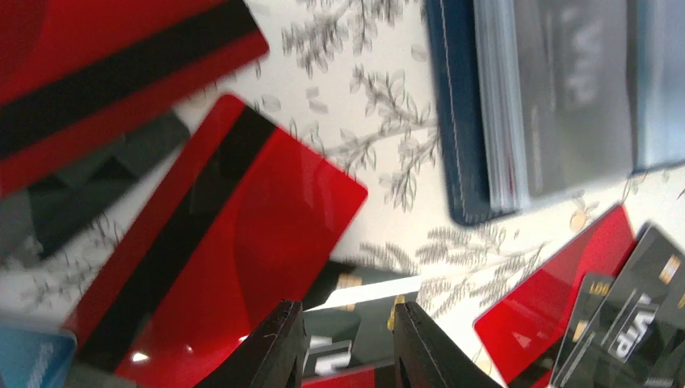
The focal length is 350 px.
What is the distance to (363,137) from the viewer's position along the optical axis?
0.111 m

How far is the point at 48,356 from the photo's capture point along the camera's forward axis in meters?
0.094

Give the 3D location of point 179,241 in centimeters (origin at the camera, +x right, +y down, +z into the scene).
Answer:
(-4.7, 1.4, 9.9)

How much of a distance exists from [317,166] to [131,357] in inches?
3.06

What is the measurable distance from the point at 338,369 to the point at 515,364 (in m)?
0.079

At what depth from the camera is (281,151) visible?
104 millimetres

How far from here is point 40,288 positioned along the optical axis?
9.1 cm

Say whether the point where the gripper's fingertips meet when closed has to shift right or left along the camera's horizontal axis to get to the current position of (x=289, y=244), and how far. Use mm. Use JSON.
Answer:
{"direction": "left", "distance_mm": 19}

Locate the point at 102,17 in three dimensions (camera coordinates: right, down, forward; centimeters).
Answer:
(-6.0, -4.3, 8.5)

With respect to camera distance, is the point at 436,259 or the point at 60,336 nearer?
the point at 60,336

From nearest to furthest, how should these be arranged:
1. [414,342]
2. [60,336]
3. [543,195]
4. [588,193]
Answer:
[414,342] < [60,336] < [543,195] < [588,193]

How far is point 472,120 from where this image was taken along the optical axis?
114 mm

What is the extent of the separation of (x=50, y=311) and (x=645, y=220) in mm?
223

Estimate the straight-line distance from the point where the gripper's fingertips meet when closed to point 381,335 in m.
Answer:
0.036

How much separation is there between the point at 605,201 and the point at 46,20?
197 mm

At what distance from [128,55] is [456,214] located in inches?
4.32

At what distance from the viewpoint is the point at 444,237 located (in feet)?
0.413

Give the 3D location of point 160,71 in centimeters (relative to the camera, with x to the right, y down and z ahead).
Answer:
(-4.8, -3.2, 9.1)

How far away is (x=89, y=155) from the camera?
89 mm

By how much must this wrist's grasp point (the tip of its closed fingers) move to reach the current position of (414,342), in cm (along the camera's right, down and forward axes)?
(1.3, -0.4, -2.3)

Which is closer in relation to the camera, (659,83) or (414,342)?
(414,342)

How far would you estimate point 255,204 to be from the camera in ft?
0.342

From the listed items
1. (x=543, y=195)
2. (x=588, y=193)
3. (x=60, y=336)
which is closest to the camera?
(x=60, y=336)

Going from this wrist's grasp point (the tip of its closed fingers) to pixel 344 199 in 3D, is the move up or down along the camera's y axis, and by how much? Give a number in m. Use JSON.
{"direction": "up", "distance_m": 0.032}

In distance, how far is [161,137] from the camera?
9.4 centimetres

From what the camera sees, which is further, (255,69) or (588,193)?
(588,193)

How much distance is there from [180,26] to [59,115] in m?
0.037
